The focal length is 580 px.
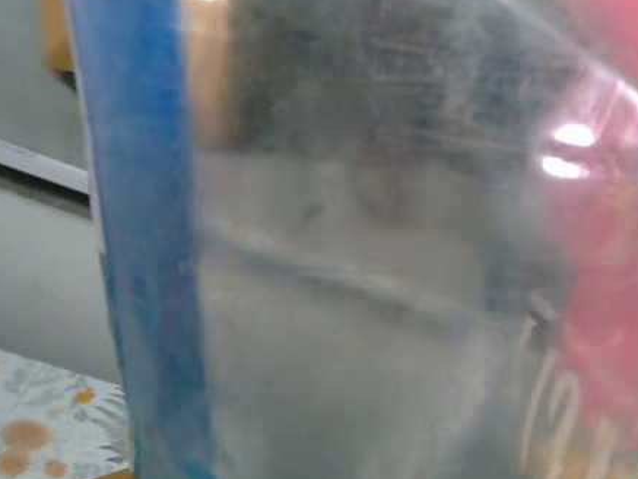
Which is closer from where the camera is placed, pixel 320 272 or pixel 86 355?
pixel 320 272

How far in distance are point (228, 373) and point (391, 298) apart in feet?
0.055

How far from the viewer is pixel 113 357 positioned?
0.877m

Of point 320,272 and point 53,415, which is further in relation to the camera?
point 53,415

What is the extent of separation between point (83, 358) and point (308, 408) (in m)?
0.909

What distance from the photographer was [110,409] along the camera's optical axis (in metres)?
0.683

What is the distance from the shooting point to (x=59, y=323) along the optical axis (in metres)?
0.857

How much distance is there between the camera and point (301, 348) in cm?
5.2

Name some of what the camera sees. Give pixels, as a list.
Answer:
- clear plastic bottle (397,281)

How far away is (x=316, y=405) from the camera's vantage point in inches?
2.05

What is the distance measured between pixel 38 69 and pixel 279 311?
773 mm

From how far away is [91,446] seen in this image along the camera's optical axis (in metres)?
0.622

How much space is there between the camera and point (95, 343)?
0.868m

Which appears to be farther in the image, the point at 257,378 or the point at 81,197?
the point at 81,197

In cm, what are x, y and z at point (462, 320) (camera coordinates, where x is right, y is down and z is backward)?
(1.3, 0.7, -5.2)

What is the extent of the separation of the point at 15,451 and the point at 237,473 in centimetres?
63.4

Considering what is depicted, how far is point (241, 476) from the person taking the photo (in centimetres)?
5.4

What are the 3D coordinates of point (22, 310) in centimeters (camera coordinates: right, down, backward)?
(-42.4, 10.2, -84.9)
